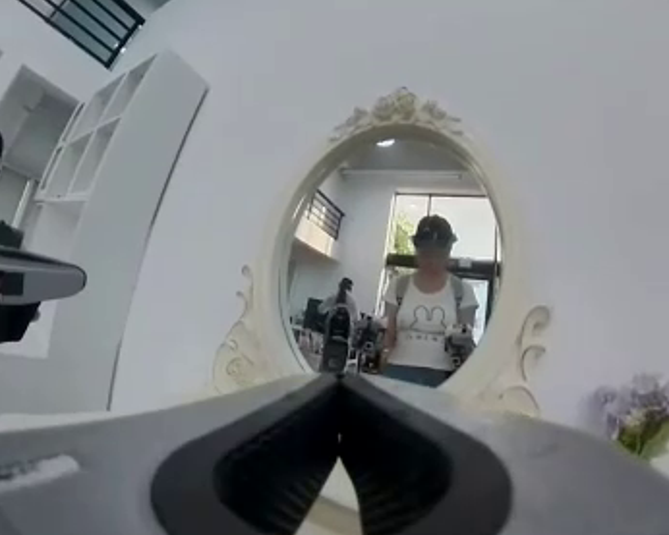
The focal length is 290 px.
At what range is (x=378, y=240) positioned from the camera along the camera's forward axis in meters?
0.609

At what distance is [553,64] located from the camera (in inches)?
18.63

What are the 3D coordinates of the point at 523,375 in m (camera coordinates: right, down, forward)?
(0.296, 0.180, 0.410)

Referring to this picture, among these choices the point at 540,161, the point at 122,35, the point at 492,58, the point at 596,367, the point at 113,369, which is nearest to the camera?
the point at 596,367

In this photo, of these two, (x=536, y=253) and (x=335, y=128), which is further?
(x=335, y=128)

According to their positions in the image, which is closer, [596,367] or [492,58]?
[596,367]

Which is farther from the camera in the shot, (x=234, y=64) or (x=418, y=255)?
(x=234, y=64)

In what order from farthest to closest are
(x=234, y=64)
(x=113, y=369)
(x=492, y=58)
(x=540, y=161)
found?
(x=234, y=64) → (x=113, y=369) → (x=492, y=58) → (x=540, y=161)

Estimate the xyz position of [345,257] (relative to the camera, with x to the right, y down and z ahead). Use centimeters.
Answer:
(2.3, -2.0, 63.1)

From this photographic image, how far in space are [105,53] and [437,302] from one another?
3.995 meters

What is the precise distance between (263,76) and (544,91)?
872 mm

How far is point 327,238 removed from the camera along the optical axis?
658 mm

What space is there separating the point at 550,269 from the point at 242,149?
0.839 meters

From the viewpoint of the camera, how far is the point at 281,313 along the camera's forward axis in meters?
0.635

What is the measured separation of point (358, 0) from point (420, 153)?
0.730m

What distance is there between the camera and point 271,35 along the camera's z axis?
3.091 ft

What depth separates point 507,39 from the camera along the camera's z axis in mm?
529

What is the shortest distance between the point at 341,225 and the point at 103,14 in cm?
406.2

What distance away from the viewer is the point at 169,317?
0.797 m

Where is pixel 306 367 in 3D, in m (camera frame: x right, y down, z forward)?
(-0.058, 0.209, 0.597)

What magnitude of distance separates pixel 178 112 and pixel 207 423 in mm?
1241

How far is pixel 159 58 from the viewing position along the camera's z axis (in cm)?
82.8

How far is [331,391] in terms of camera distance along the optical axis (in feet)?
0.348
